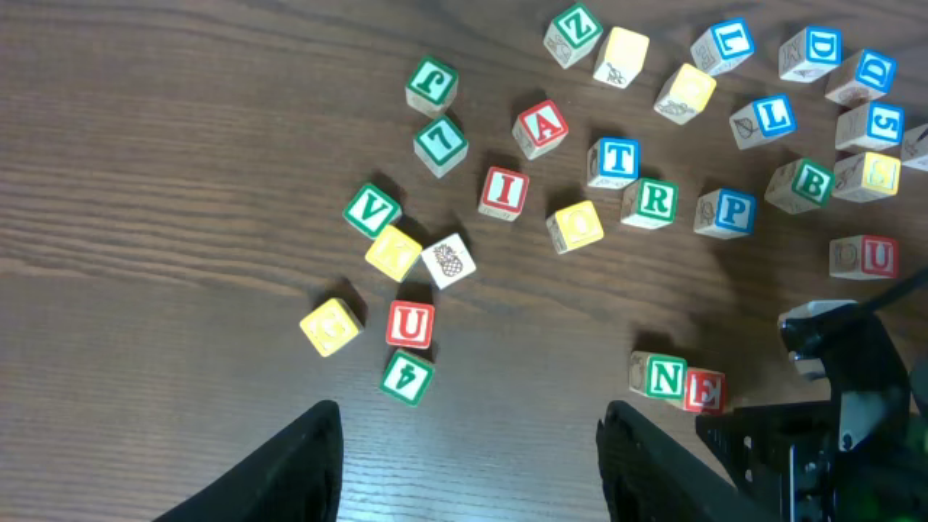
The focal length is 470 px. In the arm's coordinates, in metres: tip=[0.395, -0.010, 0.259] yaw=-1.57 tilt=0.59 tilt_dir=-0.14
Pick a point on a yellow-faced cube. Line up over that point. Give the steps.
Yellow-faced cube: at (395, 251)
Spot straight below the gripper: (432, 349)
Error right in the picture ≈ -0.028 m
Error up in the picture ≈ 0.070 m
Picture right, in the arm's axes = (cos(yaw), sin(yaw)) = (cos(-1.57), sin(-1.57)) = (0.001, -1.000)
Picture up, in the arm's axes = (-sin(yaw), cos(yaw)) = (1.000, 0.001)
Move = error right × picture right + error up × picture up = -0.028 × (0.001, -1.000) + 0.070 × (1.000, 0.001) = (0.070, 0.028) m
New position = tip + move = (0.395, -0.010) + (0.070, 0.028) = (0.465, 0.018) m
Length of the move = √(0.070² + 0.028²) = 0.075 m
Already lined up (within 0.02 m)? 0.075 ≥ 0.02, so no
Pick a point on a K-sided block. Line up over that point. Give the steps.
K-sided block: at (761, 122)
Spot straight below the gripper: (432, 349)
Error right in the picture ≈ 0.251 m
Error up in the picture ≈ 0.178 m
Picture right, in the arm's axes = (cos(yaw), sin(yaw)) = (cos(-1.57), sin(-1.57)) = (0.001, -1.000)
Picture up, in the arm's axes = (-sin(yaw), cos(yaw)) = (1.000, 0.001)
Move = error right × picture right + error up × picture up = 0.251 × (0.001, -1.000) + 0.178 × (1.000, 0.001) = (0.178, -0.251) m
New position = tip + move = (0.395, -0.010) + (0.178, -0.251) = (0.573, -0.261) m
Length of the move = √(0.178² + (-0.251)²) = 0.308 m
Already lined up (within 0.02 m)? 0.308 ≥ 0.02, so no
